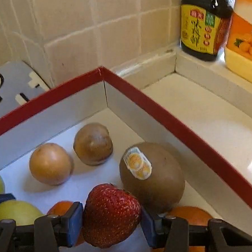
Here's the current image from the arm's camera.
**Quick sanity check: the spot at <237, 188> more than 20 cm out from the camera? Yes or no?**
no

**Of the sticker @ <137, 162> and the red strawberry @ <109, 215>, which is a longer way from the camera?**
sticker

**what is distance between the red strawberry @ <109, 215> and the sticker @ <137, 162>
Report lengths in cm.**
6

